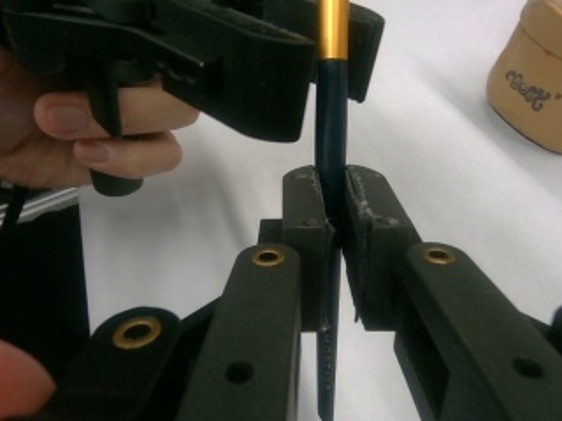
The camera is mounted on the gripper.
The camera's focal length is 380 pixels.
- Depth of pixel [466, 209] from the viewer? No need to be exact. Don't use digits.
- Twenty-one centimetres
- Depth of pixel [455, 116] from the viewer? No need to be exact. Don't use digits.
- Twenty-six centimetres
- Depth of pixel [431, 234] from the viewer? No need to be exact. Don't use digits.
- Twenty-one centimetres
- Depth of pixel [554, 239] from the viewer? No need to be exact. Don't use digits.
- Nineteen centimetres
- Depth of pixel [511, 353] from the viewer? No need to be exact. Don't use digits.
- Five centimetres
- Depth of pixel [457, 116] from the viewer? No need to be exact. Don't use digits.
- Twenty-six centimetres
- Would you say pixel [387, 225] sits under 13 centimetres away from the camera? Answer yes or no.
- Yes
